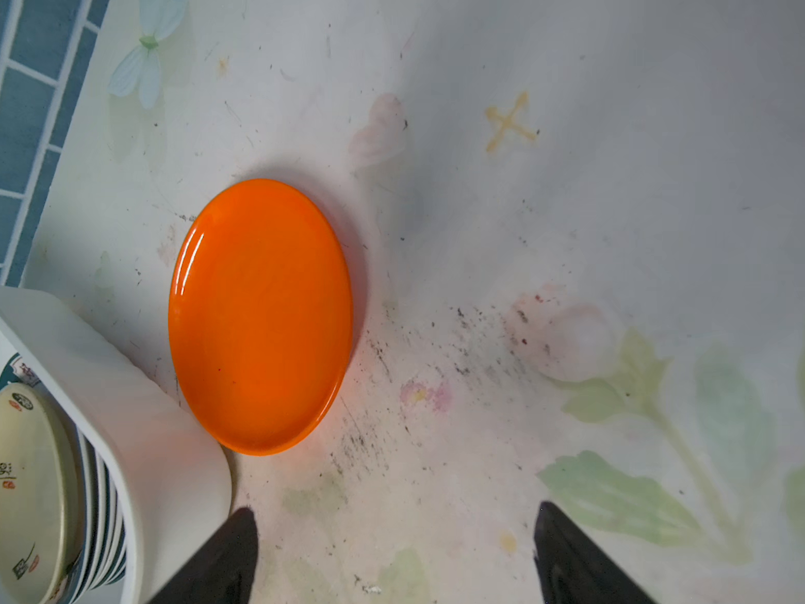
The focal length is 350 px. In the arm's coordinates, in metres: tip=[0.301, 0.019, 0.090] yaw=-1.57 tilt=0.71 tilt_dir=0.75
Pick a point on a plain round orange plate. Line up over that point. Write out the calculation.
Plain round orange plate: at (259, 297)
Going straight down, the gripper lands at: (472, 444)
Offset right in the picture ~ -0.129 m
Offset up in the picture ~ 0.069 m
Picture right, in the arm's axes = (cos(yaw), sin(yaw)) = (cos(-1.57), sin(-1.57)) = (0.001, -1.000)
Picture up, in the arm's axes = (-sin(yaw), cos(yaw)) = (1.000, 0.001)
Move = offset right * picture right + offset up * picture up = -0.129 * (0.001, -1.000) + 0.069 * (1.000, 0.001) = (0.069, 0.129) m
Goal = tip + move = (0.301, 0.019) + (0.069, 0.129) = (0.370, 0.148) m
Length of the move = sqrt(0.069**2 + 0.129**2) = 0.146 m
Already lined up (within 0.02 m)? 0.146 >= 0.02, so no
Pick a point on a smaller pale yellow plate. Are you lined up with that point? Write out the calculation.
Smaller pale yellow plate: at (26, 467)
Going straight down, the gripper lands at: (472, 444)
Offset right in the picture ~ -0.367 m
Offset up in the picture ~ -0.055 m
Picture right, in the arm's axes = (cos(yaw), sin(yaw)) = (cos(-1.57), sin(-1.57)) = (0.001, -1.000)
Picture up, in the arm's axes = (-sin(yaw), cos(yaw)) = (1.000, 0.001)
Move = offset right * picture right + offset up * picture up = -0.367 * (0.001, -1.000) + (-0.055) * (1.000, 0.001) = (-0.055, 0.367) m
Goal = tip + move = (0.301, 0.019) + (-0.055, 0.367) = (0.246, 0.386) m
Length of the move = sqrt((-0.055)**2 + 0.367**2) = 0.371 m
Lined up (within 0.02 m)? 0.371 >= 0.02, so no
